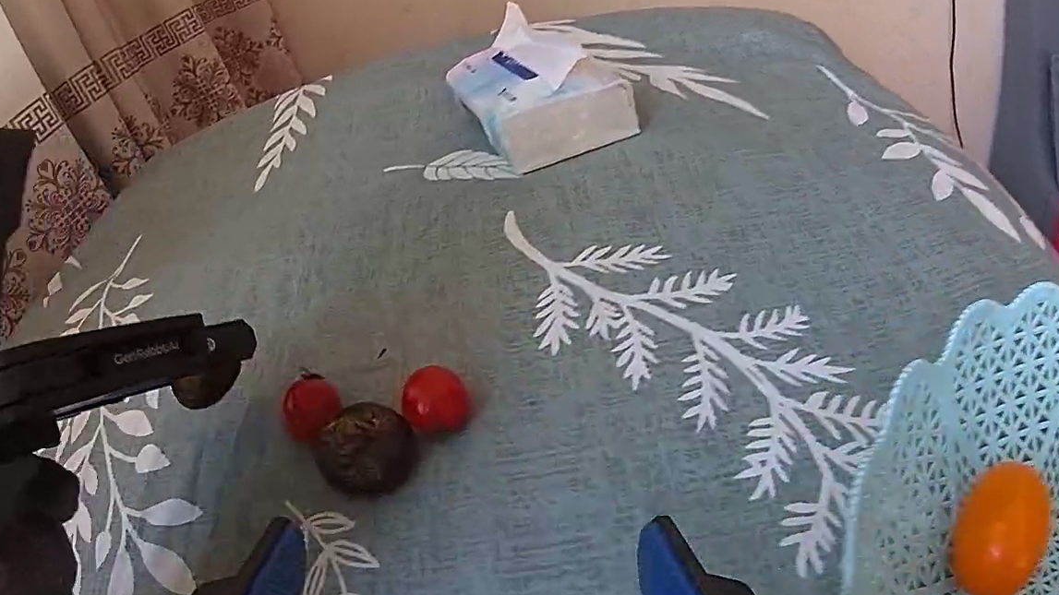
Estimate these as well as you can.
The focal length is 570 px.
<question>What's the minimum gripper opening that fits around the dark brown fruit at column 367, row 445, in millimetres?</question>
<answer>About 38 millimetres</answer>
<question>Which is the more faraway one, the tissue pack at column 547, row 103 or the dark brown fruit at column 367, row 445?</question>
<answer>The tissue pack</answer>
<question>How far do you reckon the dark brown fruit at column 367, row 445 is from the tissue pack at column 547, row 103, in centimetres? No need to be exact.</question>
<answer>About 23 centimetres</answer>
